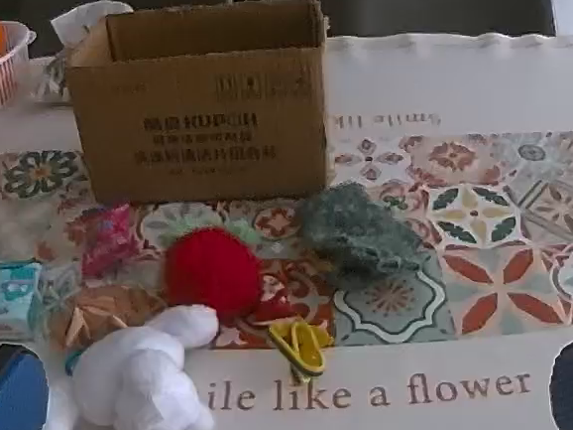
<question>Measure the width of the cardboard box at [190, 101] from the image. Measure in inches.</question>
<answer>9.0 in</answer>
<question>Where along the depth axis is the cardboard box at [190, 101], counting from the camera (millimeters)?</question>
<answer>533 mm</answer>
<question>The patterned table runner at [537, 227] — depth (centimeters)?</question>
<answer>53.9 cm</answer>
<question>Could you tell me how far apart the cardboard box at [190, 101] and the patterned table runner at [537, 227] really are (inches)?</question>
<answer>13.3 in</answer>
